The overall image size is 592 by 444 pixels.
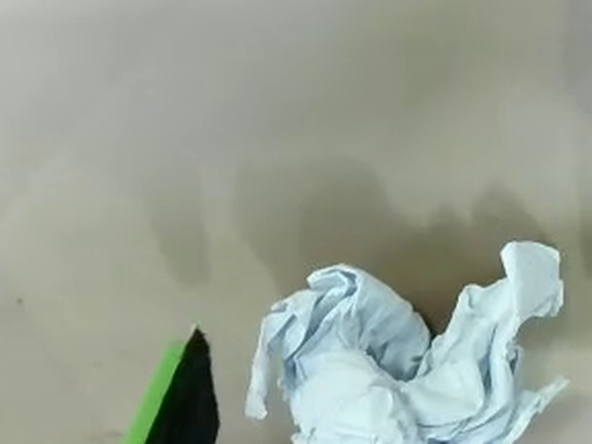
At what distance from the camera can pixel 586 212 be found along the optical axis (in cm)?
15.3

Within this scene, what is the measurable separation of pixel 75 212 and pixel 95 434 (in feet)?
0.187

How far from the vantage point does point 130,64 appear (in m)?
0.142

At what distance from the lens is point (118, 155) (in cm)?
14.8

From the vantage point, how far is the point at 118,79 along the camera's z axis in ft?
0.469

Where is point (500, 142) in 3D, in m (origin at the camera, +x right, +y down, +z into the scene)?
(0.042, -0.016, 0.148)

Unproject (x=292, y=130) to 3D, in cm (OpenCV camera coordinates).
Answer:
(-0.1, -1.8, 14.7)

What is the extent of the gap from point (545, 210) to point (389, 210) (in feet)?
0.111

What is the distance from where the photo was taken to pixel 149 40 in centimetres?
14.0

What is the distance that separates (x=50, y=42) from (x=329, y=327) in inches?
3.13

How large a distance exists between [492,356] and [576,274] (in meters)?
0.032

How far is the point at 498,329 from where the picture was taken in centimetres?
14.2

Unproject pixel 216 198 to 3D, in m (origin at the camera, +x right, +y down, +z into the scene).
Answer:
(-0.016, -0.005, 0.152)

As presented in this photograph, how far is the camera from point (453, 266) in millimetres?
157

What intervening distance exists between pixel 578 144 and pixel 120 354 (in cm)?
11.0

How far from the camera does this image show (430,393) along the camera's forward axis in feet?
0.479

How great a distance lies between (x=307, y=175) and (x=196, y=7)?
4.0 cm

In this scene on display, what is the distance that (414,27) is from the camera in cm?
14.0
